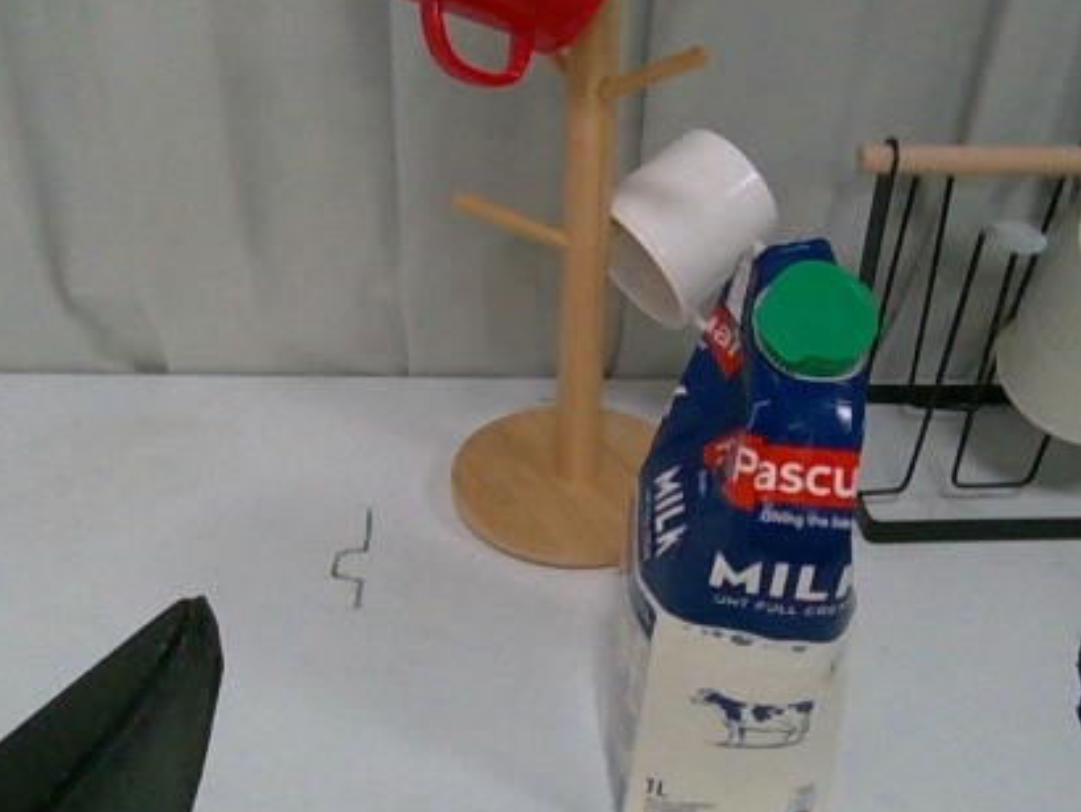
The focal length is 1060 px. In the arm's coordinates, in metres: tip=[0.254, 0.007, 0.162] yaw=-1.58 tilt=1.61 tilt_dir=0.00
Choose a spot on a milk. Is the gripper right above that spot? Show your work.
Milk: at (739, 583)
Going straight down, the gripper lands: below the picture
Error right in the picture ≈ 0.052 m
Error up in the picture ≈ 0.152 m
Picture right, in the arm's axes = (cos(yaw), sin(yaw)) = (cos(-1.58), sin(-1.58)) = (-0.009, -1.000)
Picture up, in the arm's axes = (-sin(yaw), cos(yaw)) = (1.000, -0.009)
Move = error right × picture right + error up × picture up = 0.052 × (-0.009, -1.000) + 0.152 × (1.000, -0.009) = (0.152, -0.053) m
Goal = tip + move = (0.254, 0.007) + (0.152, -0.053) = (0.406, -0.046) m
Length of the move = √(0.152² + (-0.053)²) = 0.161 m
Lined up (within 0.02 m)? 0.161 ≥ 0.02, so no
